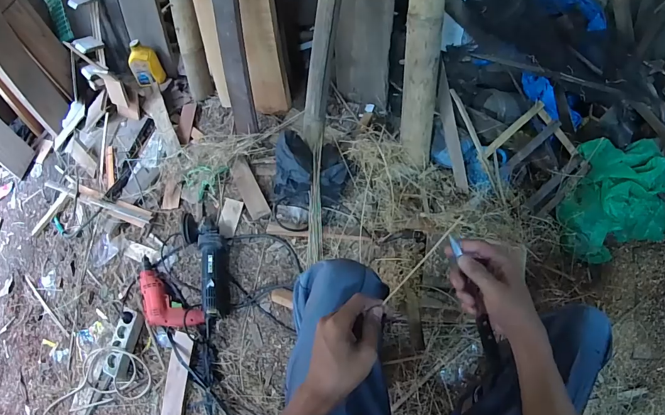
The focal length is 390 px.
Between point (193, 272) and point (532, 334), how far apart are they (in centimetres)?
87.7

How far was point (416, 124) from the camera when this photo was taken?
0.932 metres

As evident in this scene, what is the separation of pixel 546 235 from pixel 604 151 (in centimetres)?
26.5

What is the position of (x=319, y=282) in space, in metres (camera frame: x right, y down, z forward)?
(-0.018, 0.099, 0.507)

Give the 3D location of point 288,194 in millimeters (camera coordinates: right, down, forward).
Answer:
(-119, -34, 1040)

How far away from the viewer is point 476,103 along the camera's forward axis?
1.108 metres

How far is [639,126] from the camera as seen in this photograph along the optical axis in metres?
0.904

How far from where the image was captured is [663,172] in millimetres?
699

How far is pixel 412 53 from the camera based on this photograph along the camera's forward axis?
2.669 ft

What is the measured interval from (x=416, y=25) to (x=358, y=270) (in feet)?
1.842

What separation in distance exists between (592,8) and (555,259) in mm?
968

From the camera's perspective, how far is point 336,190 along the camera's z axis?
1.032 metres

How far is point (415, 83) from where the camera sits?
859mm

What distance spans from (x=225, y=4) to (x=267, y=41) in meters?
0.183

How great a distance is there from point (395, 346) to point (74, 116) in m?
1.403

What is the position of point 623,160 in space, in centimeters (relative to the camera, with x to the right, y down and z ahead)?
(69.1, -9.8, 73.1)

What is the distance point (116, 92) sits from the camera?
1182 mm

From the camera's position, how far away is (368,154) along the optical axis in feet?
3.269
